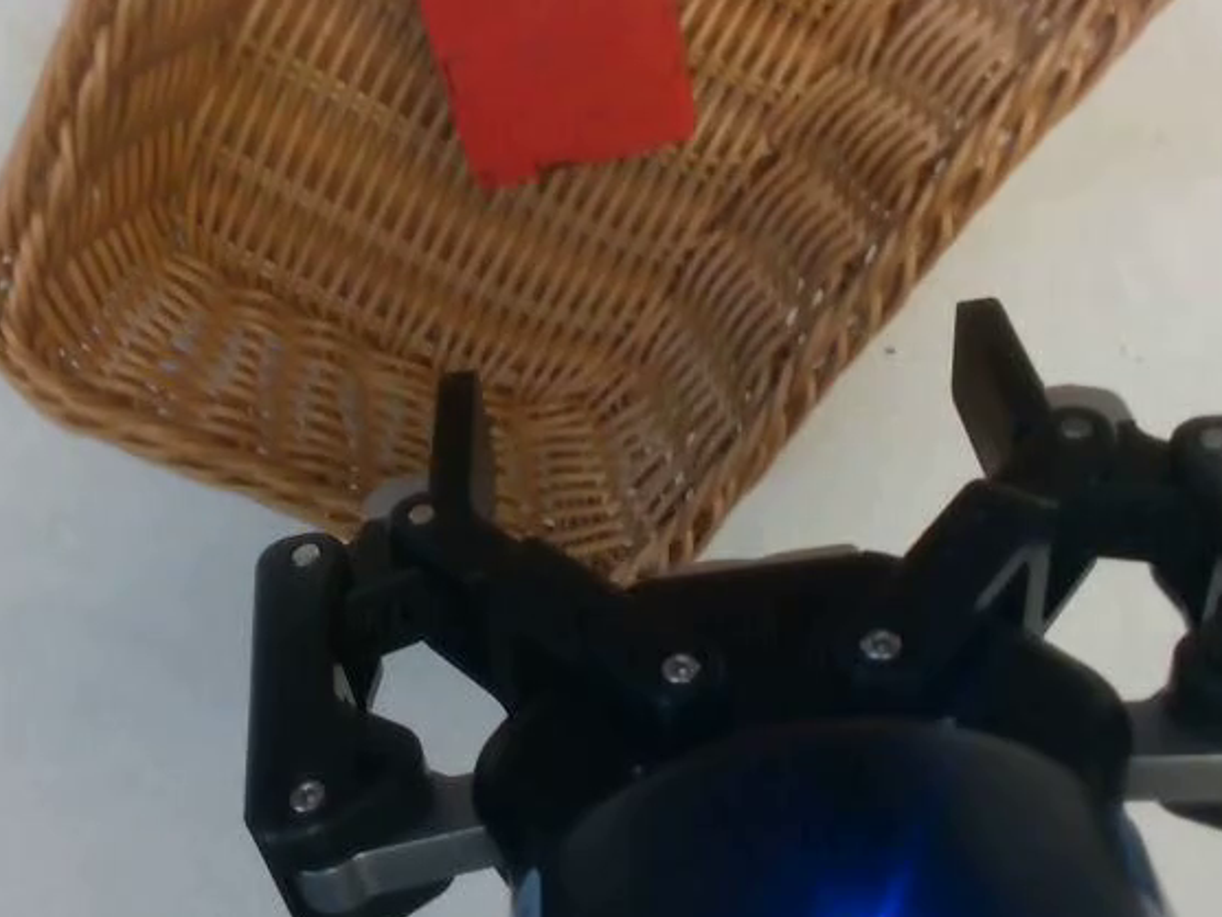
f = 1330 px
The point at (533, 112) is 7 cm above the table.
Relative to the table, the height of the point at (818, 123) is 2 cm.
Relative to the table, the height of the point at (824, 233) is 4 cm.
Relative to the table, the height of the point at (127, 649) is 0 cm.
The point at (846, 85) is 2 cm above the table.
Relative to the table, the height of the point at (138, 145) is 4 cm.
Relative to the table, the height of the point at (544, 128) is 7 cm.
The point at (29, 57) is 0 cm above the table.
